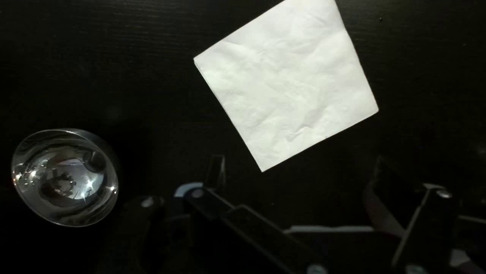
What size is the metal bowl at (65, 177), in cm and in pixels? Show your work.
Real size ≈ 12.8 cm
Edge pixels: (11, 177), (117, 177)
Size in pixels = 117 − 11 = 106 px
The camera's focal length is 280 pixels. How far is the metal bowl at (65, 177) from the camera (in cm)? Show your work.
Depth = focal length × real size / size in pixels = 280 × 12.8 / 106 = 33.8 cm
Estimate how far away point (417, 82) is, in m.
0.328
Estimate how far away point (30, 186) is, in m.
0.347
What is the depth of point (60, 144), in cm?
34.1
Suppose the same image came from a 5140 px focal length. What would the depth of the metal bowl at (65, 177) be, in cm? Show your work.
Depth = focal length × real size / size in pixels = 5140 × 12.8 / 106 = 620.7 cm
